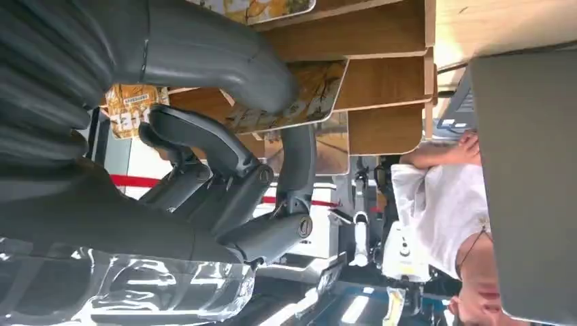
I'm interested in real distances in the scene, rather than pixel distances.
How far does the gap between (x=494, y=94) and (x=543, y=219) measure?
0.423ft

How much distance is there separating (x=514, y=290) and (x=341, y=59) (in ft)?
0.68

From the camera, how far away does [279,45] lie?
0.14 metres

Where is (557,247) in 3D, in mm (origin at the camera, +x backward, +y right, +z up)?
(-213, 196, -60)

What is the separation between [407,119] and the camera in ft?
0.54

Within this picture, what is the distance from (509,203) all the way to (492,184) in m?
0.02

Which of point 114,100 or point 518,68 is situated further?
point 518,68

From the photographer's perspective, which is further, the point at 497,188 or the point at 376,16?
the point at 497,188

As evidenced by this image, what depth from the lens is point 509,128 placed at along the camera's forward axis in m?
0.27

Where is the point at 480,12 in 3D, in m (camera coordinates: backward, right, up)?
(-0.252, 0.165, 0.132)

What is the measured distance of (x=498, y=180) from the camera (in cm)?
24.8

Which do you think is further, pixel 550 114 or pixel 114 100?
pixel 550 114

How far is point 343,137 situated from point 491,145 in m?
0.18

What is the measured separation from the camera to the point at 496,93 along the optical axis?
0.29 metres

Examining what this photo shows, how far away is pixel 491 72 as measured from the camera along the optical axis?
0.30m

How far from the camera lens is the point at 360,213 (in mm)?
1985

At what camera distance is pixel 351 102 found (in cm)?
14.8
